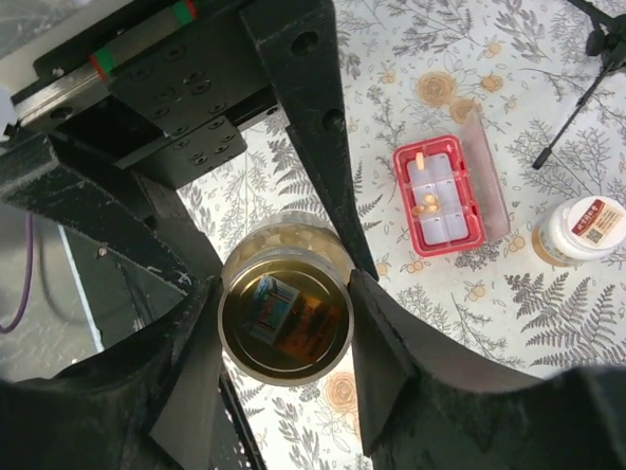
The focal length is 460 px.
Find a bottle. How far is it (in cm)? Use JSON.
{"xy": [582, 230], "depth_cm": 32.7}
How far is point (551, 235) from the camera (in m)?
0.357
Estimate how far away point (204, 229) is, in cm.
53.3
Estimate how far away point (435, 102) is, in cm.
48.0
